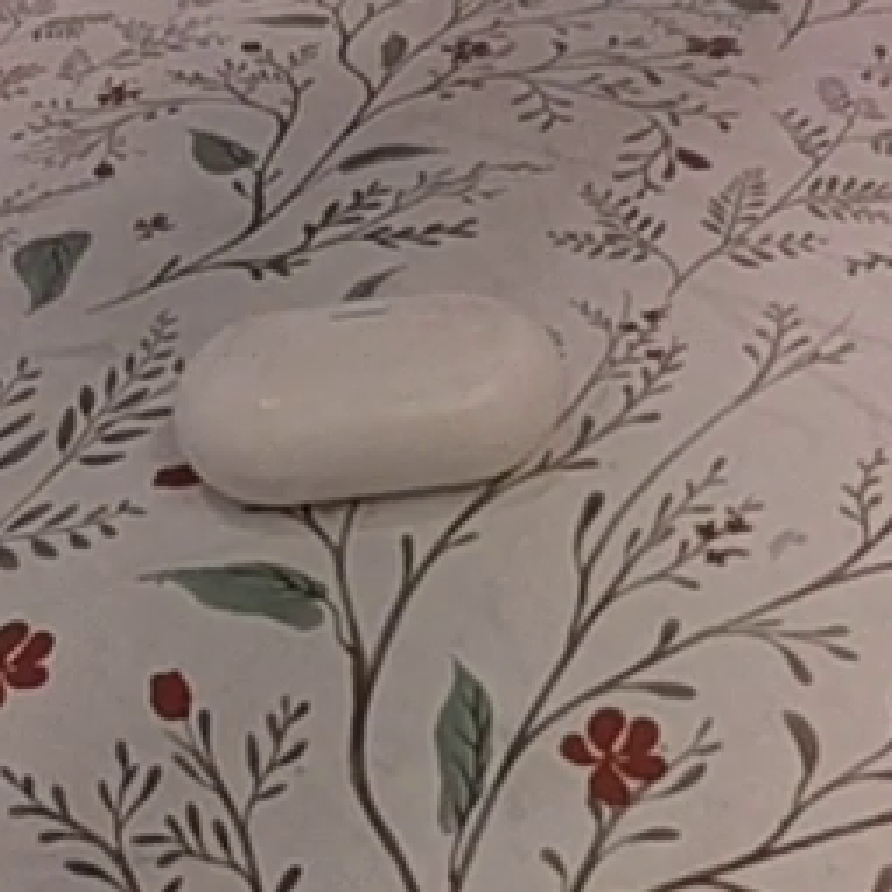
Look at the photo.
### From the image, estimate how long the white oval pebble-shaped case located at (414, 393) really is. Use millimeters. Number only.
65

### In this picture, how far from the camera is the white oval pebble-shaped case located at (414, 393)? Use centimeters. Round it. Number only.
19

